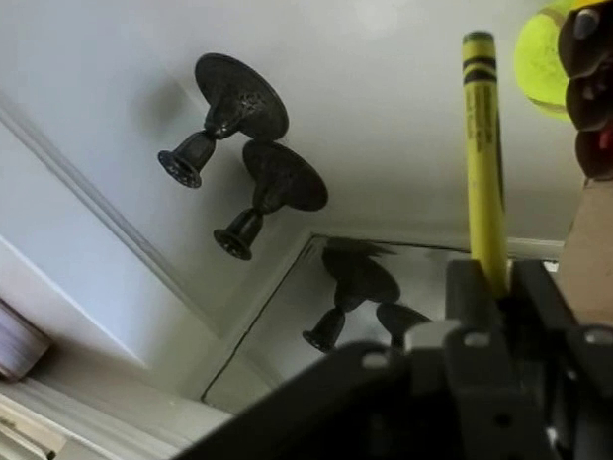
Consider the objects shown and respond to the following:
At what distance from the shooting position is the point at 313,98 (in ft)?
1.855

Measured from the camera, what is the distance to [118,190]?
0.611m

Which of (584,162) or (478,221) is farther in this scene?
(584,162)

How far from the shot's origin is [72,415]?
2.164 ft

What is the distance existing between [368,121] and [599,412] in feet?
1.497

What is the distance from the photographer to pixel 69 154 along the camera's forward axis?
1.907 feet

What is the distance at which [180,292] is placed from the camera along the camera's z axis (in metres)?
0.645

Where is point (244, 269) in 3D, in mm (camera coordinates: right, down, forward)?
(-58, 37, 700)

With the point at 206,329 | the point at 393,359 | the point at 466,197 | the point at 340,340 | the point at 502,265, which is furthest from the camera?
the point at 340,340

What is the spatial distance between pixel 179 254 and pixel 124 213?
0.212 feet

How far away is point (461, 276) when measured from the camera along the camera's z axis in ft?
0.516

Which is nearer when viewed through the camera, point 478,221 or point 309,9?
point 478,221

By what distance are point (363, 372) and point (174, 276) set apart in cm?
54.7

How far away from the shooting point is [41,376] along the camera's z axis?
2.450 ft

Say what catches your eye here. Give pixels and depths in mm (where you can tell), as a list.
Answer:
- yellow crayon [483,147]: 171 mm
- tennis ball [544,59]

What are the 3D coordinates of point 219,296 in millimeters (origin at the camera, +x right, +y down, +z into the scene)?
(-79, 61, 681)

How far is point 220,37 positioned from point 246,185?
6.81 inches

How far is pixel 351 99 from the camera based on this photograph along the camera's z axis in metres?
0.540
